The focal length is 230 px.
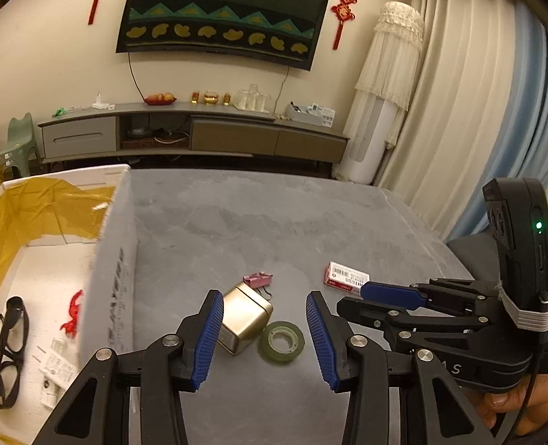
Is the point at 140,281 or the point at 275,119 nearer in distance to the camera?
the point at 140,281

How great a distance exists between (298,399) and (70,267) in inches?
12.10

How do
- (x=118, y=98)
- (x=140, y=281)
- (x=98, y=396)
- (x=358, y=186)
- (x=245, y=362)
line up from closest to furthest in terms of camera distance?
(x=98, y=396)
(x=245, y=362)
(x=140, y=281)
(x=358, y=186)
(x=118, y=98)

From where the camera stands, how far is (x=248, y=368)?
185 millimetres

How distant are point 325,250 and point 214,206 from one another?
200mm

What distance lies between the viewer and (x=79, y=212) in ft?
0.728

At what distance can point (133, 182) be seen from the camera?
39.6 cm

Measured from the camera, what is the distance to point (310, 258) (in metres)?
0.343

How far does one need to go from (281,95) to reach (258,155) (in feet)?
1.801

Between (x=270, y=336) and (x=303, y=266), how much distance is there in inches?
4.99

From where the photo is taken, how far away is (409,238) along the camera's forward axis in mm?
488

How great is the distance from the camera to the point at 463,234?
1210 mm

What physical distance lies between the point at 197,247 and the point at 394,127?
1.781 meters

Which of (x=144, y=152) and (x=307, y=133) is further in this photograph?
(x=307, y=133)

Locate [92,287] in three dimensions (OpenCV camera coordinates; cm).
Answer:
(-10.6, 3.7, 10.2)

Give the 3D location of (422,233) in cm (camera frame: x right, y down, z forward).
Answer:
(39.4, 2.4, 53.0)

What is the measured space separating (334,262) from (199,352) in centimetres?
28.2

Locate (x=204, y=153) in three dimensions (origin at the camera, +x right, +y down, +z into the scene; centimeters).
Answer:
(-41.5, -42.0, 132.3)

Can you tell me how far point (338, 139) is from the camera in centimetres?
155.6

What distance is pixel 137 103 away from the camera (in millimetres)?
1205

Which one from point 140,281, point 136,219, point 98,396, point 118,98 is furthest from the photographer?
point 118,98

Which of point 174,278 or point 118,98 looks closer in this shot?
point 174,278

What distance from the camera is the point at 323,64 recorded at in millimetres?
1484
